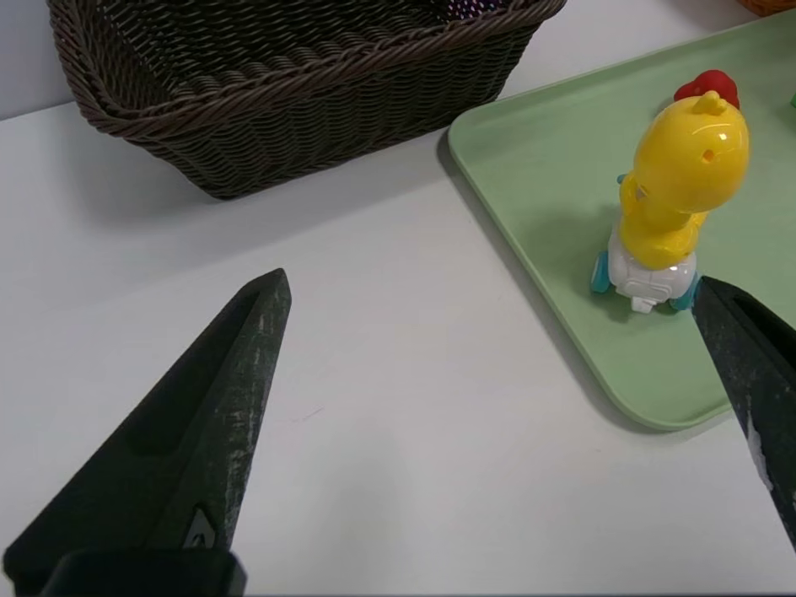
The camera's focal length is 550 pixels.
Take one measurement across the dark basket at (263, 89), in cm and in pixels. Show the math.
Physical span ~ 26.4 cm
Edges: (76, 99), (492, 99)
Span in the image = 492 - 76 = 416 px
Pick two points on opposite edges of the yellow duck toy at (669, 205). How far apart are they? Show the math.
Physical span ~ 11.4 cm
Edges: (631, 300), (716, 92)
Span in the image = sqrt((716 - 631)**2 + (300 - 92)**2) = 225 px
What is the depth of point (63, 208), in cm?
37.6
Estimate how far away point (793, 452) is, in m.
0.087
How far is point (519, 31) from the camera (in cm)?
34.3
